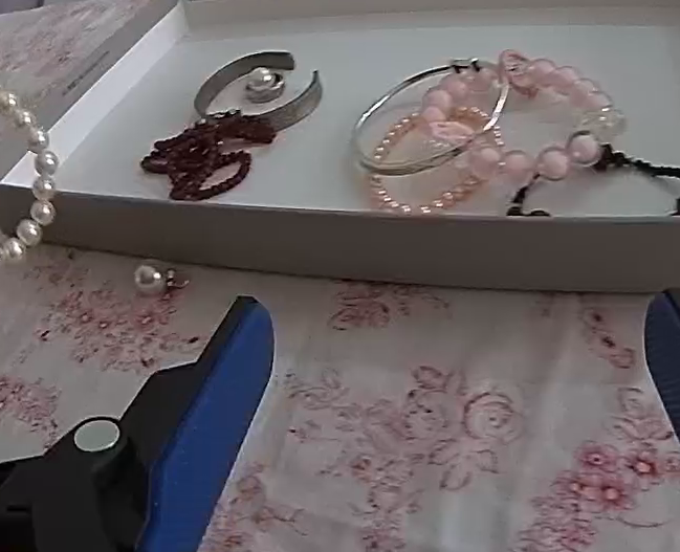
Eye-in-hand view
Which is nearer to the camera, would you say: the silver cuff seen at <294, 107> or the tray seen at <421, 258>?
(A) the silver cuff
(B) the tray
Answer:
B
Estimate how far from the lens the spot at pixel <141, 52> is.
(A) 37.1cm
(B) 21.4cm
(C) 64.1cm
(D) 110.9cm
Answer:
A
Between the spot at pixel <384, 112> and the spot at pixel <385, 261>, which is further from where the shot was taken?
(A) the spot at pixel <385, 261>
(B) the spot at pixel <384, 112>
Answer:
B
